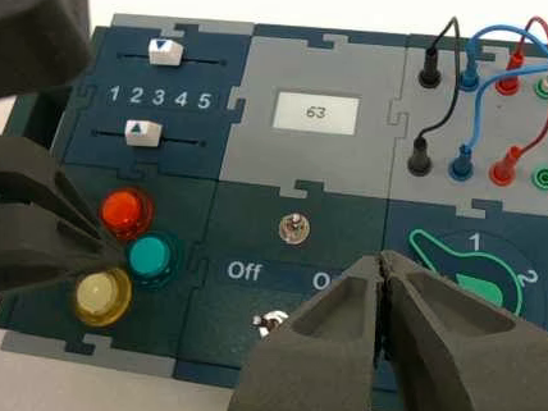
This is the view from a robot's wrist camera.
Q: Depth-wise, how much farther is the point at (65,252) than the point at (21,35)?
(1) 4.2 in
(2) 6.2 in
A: (1) 4.2 in
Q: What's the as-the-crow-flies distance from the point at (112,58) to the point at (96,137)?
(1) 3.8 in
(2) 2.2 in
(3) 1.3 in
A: (2) 2.2 in
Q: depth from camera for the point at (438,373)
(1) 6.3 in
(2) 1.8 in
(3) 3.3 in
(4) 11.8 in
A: (3) 3.3 in
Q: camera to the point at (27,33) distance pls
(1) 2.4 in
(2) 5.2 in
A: (2) 5.2 in
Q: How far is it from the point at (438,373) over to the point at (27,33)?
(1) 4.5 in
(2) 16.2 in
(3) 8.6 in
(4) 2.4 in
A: (1) 4.5 in
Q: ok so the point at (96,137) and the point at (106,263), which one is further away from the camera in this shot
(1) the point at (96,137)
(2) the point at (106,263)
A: (1) the point at (96,137)
